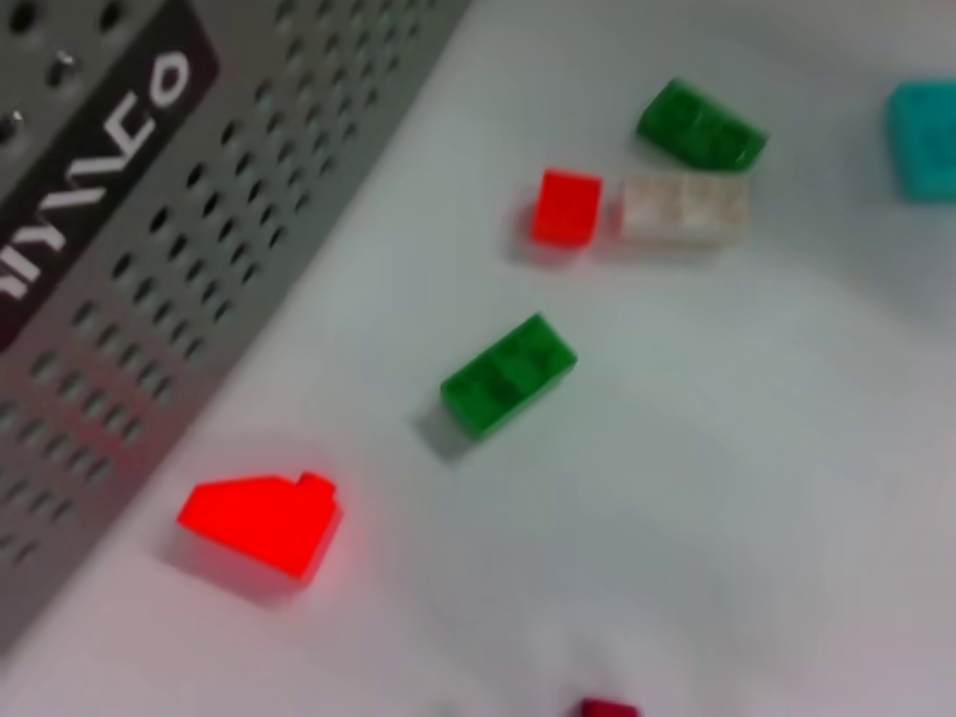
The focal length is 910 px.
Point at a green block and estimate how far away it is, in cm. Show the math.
Position in the image: (529, 359)
Edges: (456, 416), (558, 339)
Span in pixels = √((558 − 456)² + (416 − 339)²) = 128 px
Physical span ≈ 3.2 cm
Depth = focal length × physical span / span in pixels = 910 × 3.2 / 128 = 22.8 cm
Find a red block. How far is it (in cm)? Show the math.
Position in the image: (569, 202)
Edges: (561, 245), (575, 173)
Span in pixels = √((575 − 561)² + (245 − 173)²) = 73 px
Physical span ≈ 1.9 cm
Depth = focal length × physical span / span in pixels = 910 × 1.9 / 73 = 23.7 cm
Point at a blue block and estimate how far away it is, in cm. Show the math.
Position in the image: (920, 108)
Edges: (921, 81), (921, 200)
Span in pixels = 200 − 81 = 119 px
Physical span ≈ 3.3 cm
Depth = focal length × physical span / span in pixels = 910 × 3.3 / 119 = 25.2 cm
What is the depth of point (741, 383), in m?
0.233
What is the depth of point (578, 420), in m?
0.230
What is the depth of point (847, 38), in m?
0.268
